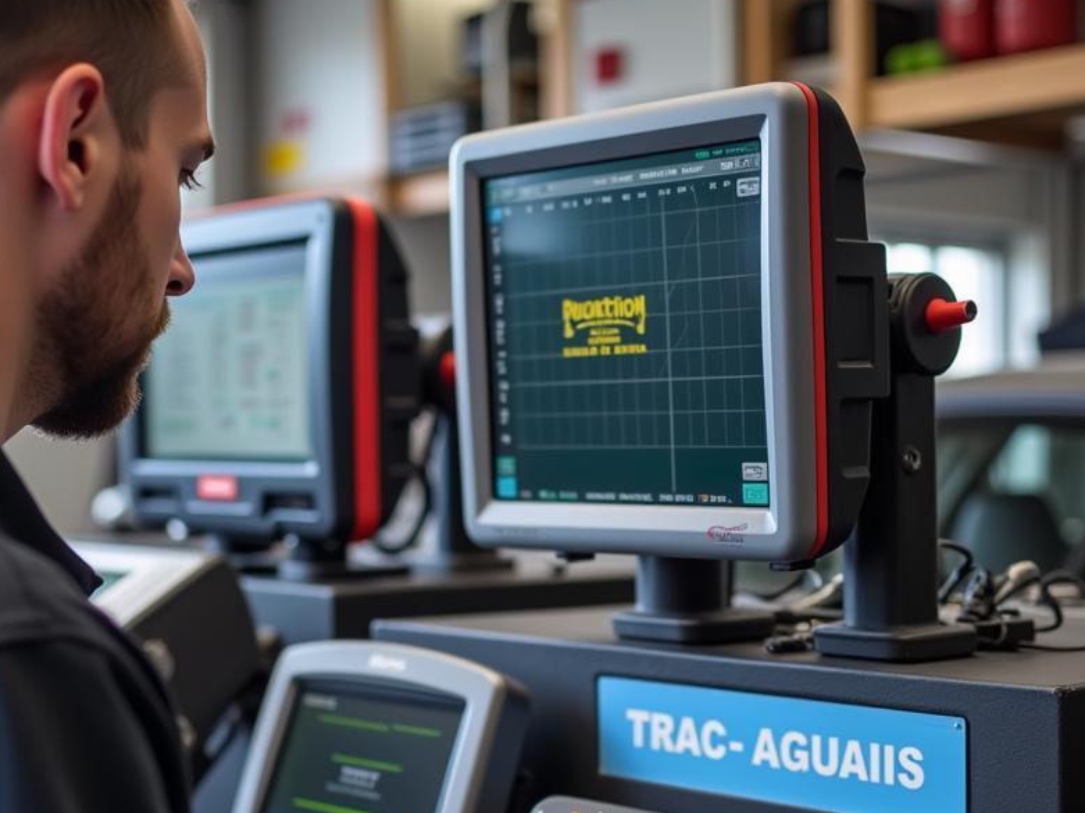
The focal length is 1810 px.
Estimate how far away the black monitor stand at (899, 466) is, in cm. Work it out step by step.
Edges: (895, 275), (895, 662)
True size ≈ 25.7 cm
Size in the image = 662 - 275 = 387 px
Distance from the camera = focal length * true size / size in the image = 1810 * 25.7 / 387 = 120.2 cm
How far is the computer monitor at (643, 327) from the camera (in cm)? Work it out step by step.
Edges: (671, 99), (667, 557)
True size ≈ 31.0 cm
Size in the image = sqrt((671 - 667)^2 + (557 - 99)^2) = 458 px
Distance from the camera = focal length * true size / size in the image = 1810 * 31.0 / 458 = 122.5 cm
